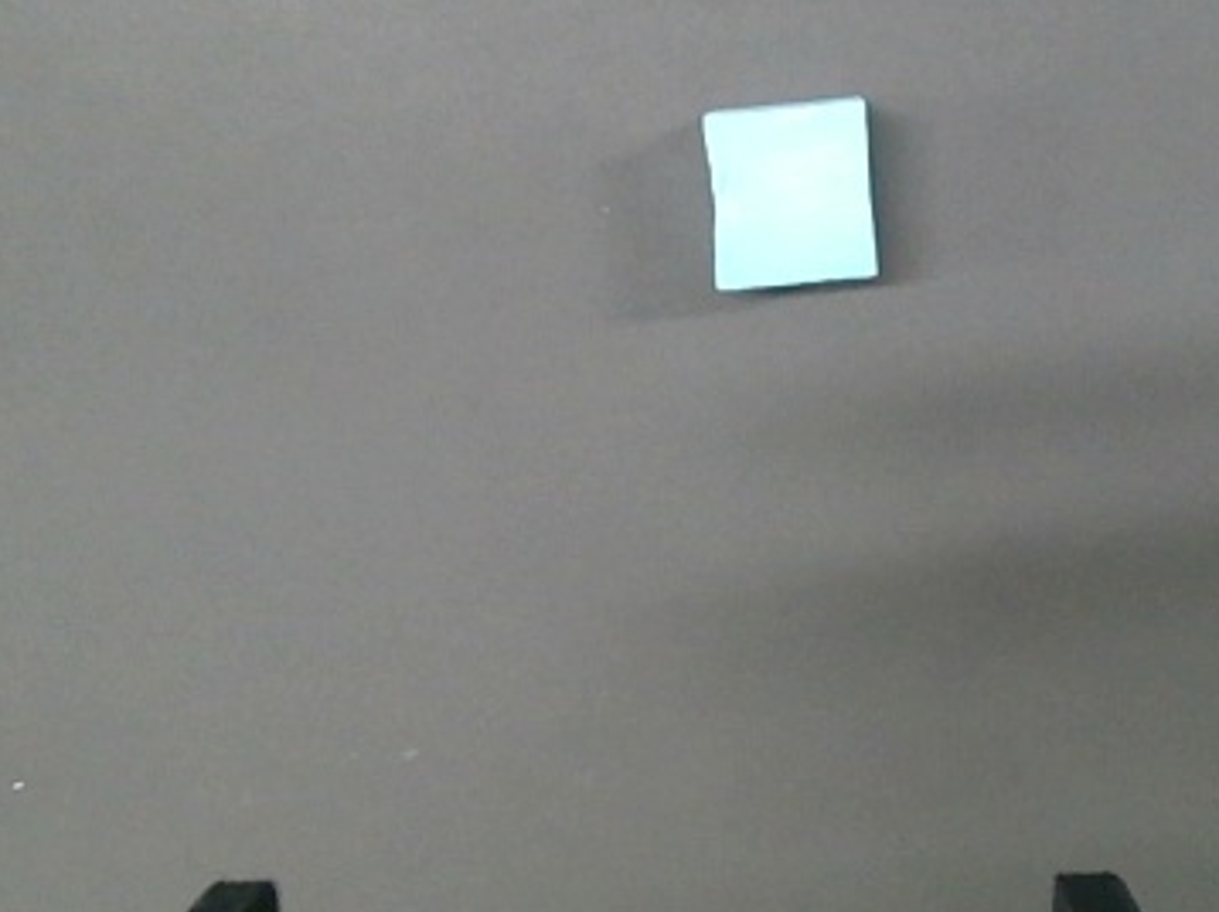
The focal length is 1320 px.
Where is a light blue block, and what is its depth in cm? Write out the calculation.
Location: (788, 161)
Endpoints: (784, 107), (798, 283)
Size in pixels = sqrt((798 - 784)^2 + (283 - 107)^2) = 177 px
Real size: about 6.1 cm
Depth = focal length * real size / size in pixels = 1320 * 6.1 / 177 = 45.5 cm
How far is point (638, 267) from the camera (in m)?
0.530
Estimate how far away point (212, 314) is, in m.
0.540
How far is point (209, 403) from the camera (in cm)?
55.1
